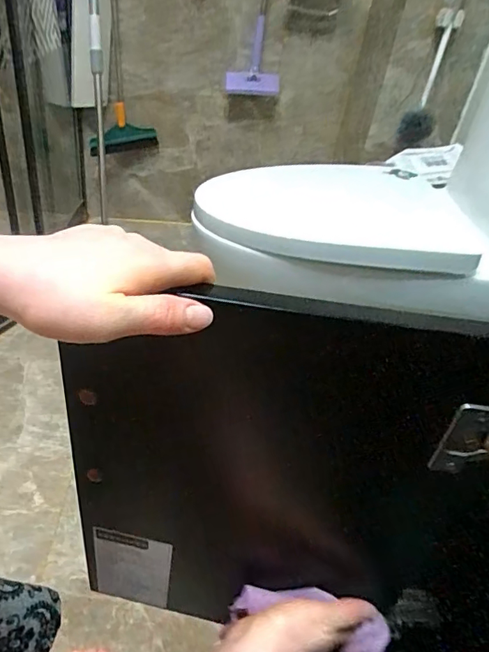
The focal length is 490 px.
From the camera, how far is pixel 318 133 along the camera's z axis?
5.314 ft

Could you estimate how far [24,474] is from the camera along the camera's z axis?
88.1 cm

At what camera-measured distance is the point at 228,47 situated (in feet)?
4.784

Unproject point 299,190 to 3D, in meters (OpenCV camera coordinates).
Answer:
(0.096, -0.278, 1.081)

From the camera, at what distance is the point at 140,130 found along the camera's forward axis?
5.143 feet

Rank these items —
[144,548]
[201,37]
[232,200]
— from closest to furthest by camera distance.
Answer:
[144,548]
[232,200]
[201,37]

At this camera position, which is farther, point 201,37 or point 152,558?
point 201,37

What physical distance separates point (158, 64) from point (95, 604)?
1.418 meters

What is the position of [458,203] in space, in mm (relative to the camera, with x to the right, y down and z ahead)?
(441, -262, 1198)

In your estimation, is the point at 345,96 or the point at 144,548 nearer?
the point at 144,548

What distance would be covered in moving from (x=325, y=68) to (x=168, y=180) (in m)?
0.586

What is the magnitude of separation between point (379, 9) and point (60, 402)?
1.266 meters

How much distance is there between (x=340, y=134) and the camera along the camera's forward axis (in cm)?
161.8

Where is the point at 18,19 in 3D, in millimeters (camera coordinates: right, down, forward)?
(-544, -724, 1121)

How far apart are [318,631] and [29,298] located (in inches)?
14.04

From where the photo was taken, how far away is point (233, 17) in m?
1.399

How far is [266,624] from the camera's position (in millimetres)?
399

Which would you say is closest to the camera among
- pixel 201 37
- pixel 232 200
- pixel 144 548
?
pixel 144 548

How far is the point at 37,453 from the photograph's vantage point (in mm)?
931

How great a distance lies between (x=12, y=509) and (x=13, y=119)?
4.751ft

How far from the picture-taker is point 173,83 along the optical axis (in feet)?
4.949

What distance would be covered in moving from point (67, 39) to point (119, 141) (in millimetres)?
321
